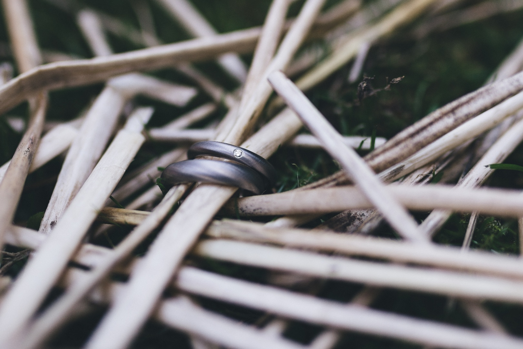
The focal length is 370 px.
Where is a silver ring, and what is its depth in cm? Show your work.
Position in the image: (214, 174)
Endpoints: (164, 169), (263, 181)
Size in the image = sqrt((263 - 164)**2 + (181 - 169)**2) = 100 px
Real size ~ 2.0 cm
Distance from the camera = focal length * real size / size in the image = 370 * 2.0 / 100 = 7.4 cm
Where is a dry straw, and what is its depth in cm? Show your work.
Position in the image: (347, 158)
Endpoints: (272, 73), (421, 243)
Size in the image = sqrt((421 - 272)**2 + (243 - 73)**2) = 226 px
Real size ~ 4.3 cm
Distance from the camera = focal length * real size / size in the image = 370 * 4.3 / 226 = 7.0 cm
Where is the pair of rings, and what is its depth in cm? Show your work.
Position in the image: (222, 171)
Endpoints: (166, 167), (275, 171)
Size in the image = sqrt((275 - 166)**2 + (171 - 167)**2) = 109 px
Real size ~ 2.2 cm
Distance from the camera = focal length * real size / size in the image = 370 * 2.2 / 109 = 7.5 cm
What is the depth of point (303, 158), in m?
0.11
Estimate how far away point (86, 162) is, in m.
0.09
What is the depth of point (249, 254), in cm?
6.9
